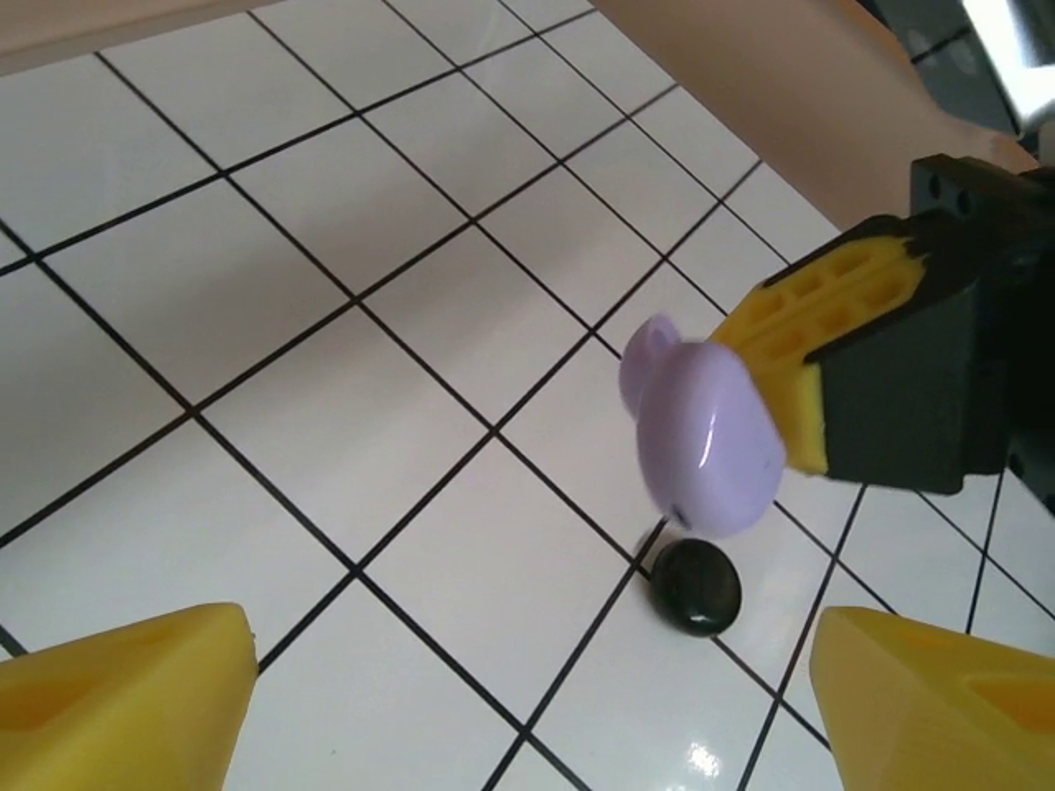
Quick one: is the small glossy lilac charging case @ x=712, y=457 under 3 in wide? Yes.
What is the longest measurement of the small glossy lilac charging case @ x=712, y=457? 2 in end to end.
